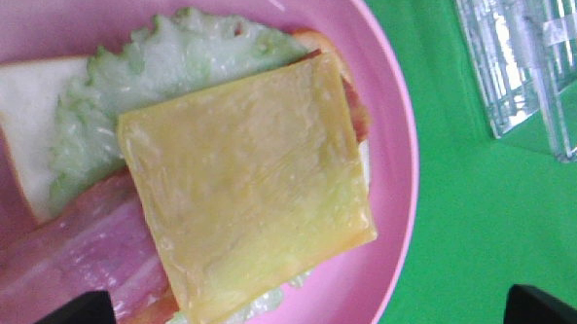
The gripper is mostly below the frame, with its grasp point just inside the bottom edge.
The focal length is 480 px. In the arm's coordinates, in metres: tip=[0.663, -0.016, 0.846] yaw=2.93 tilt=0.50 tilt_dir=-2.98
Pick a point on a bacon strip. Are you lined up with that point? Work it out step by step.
Bacon strip: at (89, 251)
Going straight down, the gripper lands at: (214, 241)
Offset right in the picture ≈ -0.045 m
Offset up in the picture ≈ 0.000 m
Picture right, in the arm's axes = (cos(yaw), sin(yaw)) = (cos(2.93), sin(2.93)) = (-0.978, 0.210)
Picture up, in the arm's axes = (-sin(yaw), cos(yaw)) = (-0.210, -0.978)
Move = offset right · picture right + offset up · picture up = -0.045 · (-0.978, 0.210) + 0.000 · (-0.210, -0.978) = (0.044, -0.009) m
Target = tip + move = (0.663, -0.016) + (0.044, -0.009) = (0.707, -0.025) m
Distance to move = √(0.044² + (-0.009)²) = 0.045 m
Lined up (within 0.02 m)? 0.045 ≥ 0.02, so no
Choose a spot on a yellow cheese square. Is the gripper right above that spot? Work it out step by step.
Yellow cheese square: at (248, 188)
Going straight down, the gripper lands at: (214, 241)
Offset right in the picture ≈ 0.014 m
Offset up in the picture ≈ 0.019 m
Picture right, in the arm's axes = (cos(yaw), sin(yaw)) = (cos(2.93), sin(2.93)) = (-0.978, 0.210)
Picture up, in the arm's axes = (-sin(yaw), cos(yaw)) = (-0.210, -0.978)
Move = offset right · picture right + offset up · picture up = 0.014 · (-0.978, 0.210) + 0.019 · (-0.210, -0.978) = (-0.018, -0.016) m
Target = tip + move = (0.663, -0.016) + (-0.018, -0.016) = (0.645, -0.032) m
Distance to move = √((-0.018)² + (-0.016)²) = 0.024 m
Lined up (within 0.02 m)? 0.024 ≥ 0.02, so no
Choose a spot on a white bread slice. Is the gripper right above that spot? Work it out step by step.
White bread slice: at (24, 111)
Going straight down, the gripper lands at: (214, 241)
Offset right in the picture ≈ -0.061 m
Offset up in the picture ≈ 0.049 m
Picture right, in the arm's axes = (cos(yaw), sin(yaw)) = (cos(2.93), sin(2.93)) = (-0.978, 0.210)
Picture up, in the arm's axes = (-sin(yaw), cos(yaw)) = (-0.210, -0.978)
Move = offset right · picture right + offset up · picture up = -0.061 · (-0.978, 0.210) + 0.049 · (-0.210, -0.978) = (0.049, -0.061) m
Target = tip + move = (0.663, -0.016) + (0.049, -0.061) = (0.712, -0.077) m
Distance to move = √(0.049² + (-0.061)²) = 0.078 m
Lined up (within 0.02 m)? 0.078 ≥ 0.02, so no
